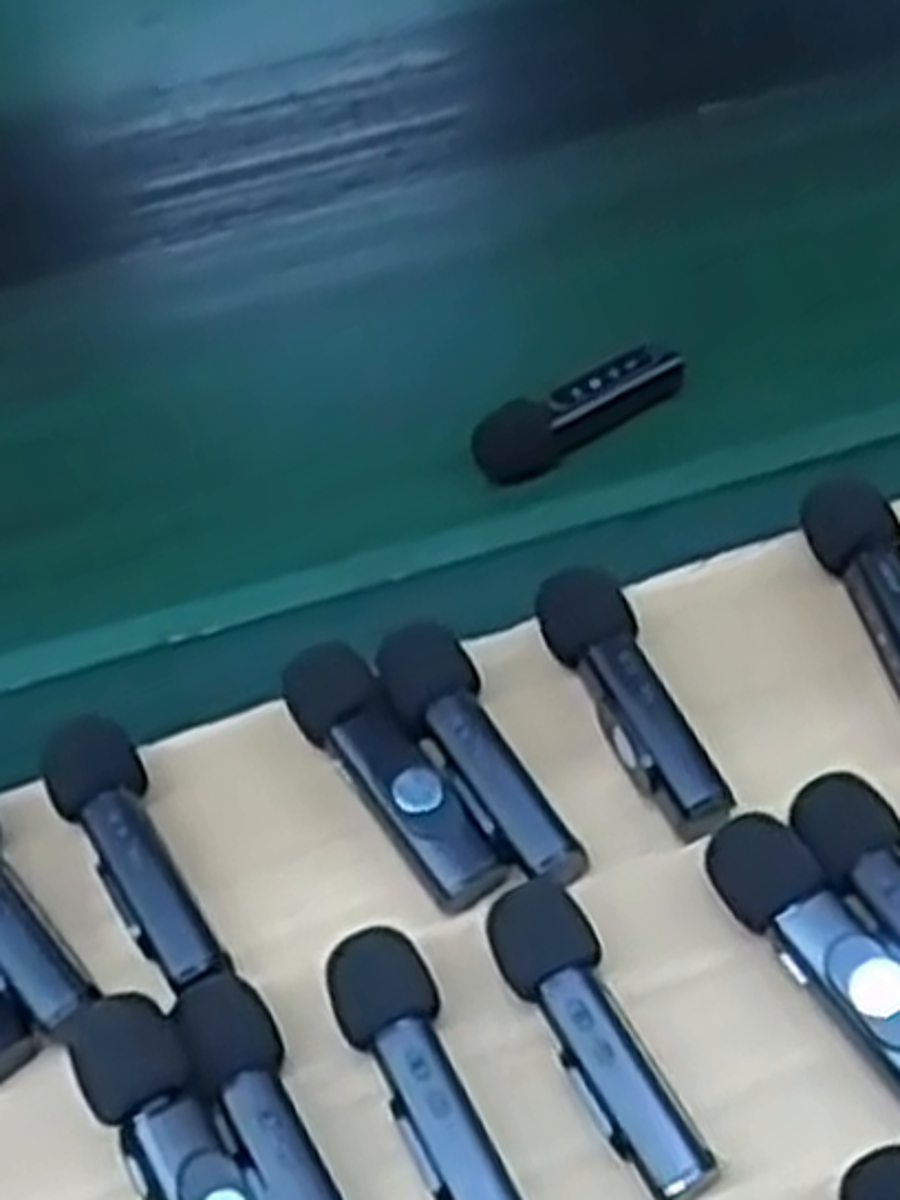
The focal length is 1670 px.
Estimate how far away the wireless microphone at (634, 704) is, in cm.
35.2
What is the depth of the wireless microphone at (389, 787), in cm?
34.7
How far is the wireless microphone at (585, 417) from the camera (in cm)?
46.7
